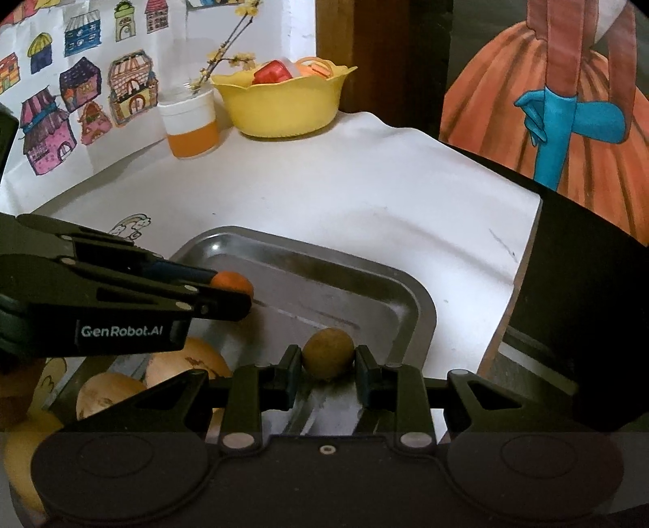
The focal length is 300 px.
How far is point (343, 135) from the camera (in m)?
0.417
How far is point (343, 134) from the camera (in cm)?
41.7
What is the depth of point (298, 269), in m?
0.218
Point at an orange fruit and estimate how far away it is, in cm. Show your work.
Location: (233, 281)
Edges: (214, 276), (253, 288)
Apparent size = sqrt((253 - 214)^2 + (288 - 276)^2) = 41 px
Real size ≈ 2.6 cm
Distance from the camera = focal length * real size / apparent size = 300 * 2.6 / 41 = 19.0 cm
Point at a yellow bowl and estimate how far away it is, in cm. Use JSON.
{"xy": [300, 105], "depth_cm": 34.7}
